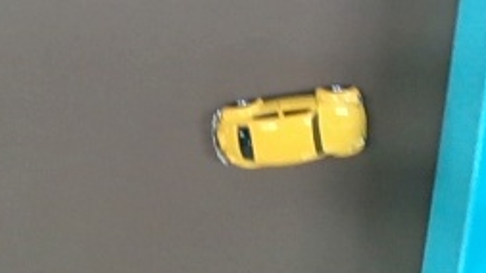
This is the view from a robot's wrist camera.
Input: Give me the range from the camera to the yellow beetle car. Measure in millimetres.
Output: approximately 509 mm
Input: Give me the range from the camera to the turquoise bin. Measure in millimetres.
Output: approximately 466 mm
Input: In the real world, how long is the yellow beetle car in millimetres?
Output: approximately 109 mm
Input: Let's figure out how wide the yellow beetle car is. Measure in millimetres.
Output: approximately 48 mm
Input: Can you measure the turquoise bin at (x=460, y=162) to the yellow beetle car at (x=291, y=131) in millimetres?
Output: approximately 111 mm
